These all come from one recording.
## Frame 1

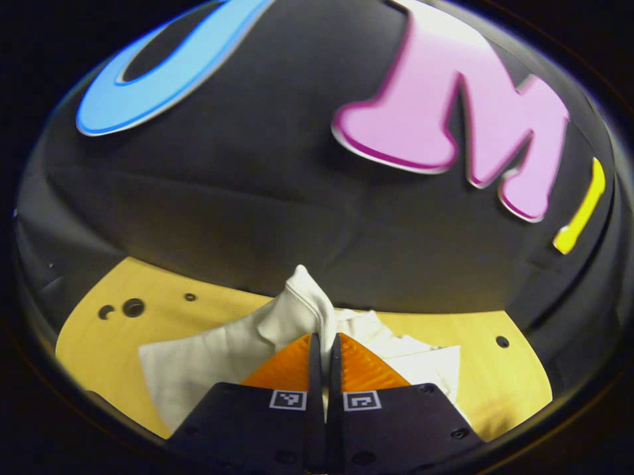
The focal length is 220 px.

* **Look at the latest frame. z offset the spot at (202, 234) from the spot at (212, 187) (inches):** 2.1
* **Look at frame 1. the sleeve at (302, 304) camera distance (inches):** 5.9
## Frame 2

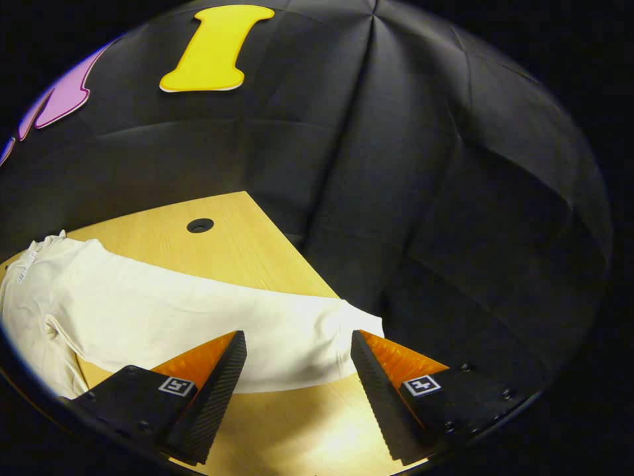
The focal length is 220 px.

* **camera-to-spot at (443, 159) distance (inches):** 16.5
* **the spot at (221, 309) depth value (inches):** 8.6
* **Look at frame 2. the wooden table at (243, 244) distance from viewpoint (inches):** 13.3
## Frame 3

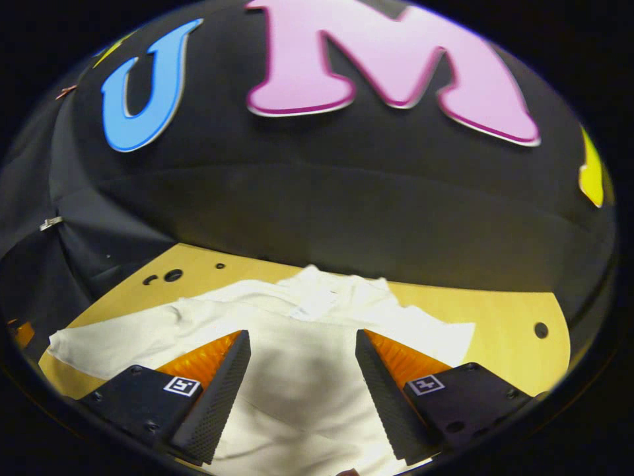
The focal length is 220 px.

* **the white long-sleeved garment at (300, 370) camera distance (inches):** 8.7
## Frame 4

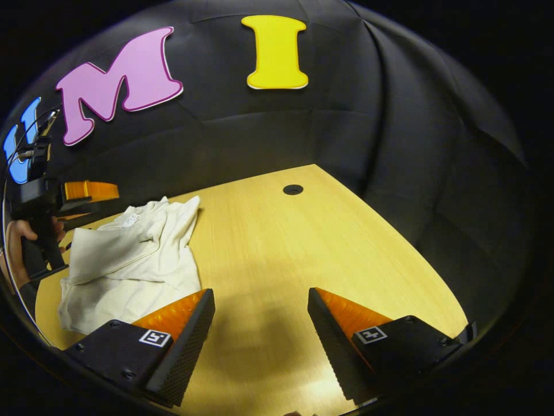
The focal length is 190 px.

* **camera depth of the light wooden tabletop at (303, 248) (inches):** 12.7
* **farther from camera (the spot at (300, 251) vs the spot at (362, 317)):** spot at (300, 251)
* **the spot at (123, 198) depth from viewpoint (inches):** 17.9
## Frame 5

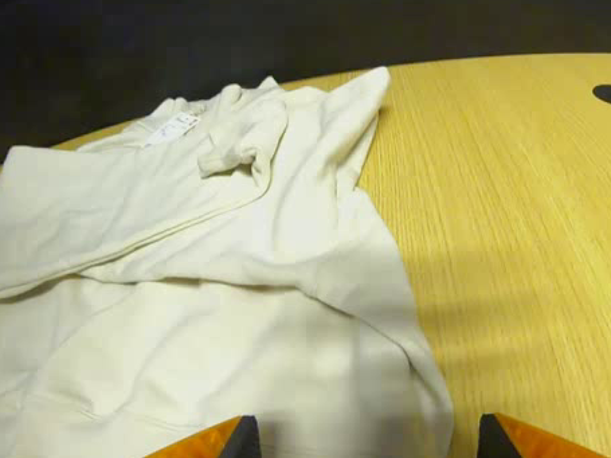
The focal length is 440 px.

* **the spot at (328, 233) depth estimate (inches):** 11.2
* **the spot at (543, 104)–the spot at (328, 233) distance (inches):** 11.0
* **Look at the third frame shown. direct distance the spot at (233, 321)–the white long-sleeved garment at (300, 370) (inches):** 5.3
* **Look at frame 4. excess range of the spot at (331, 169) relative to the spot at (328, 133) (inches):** 3.5
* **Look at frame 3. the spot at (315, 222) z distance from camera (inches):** 13.0
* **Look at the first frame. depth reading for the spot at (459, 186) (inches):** 6.8
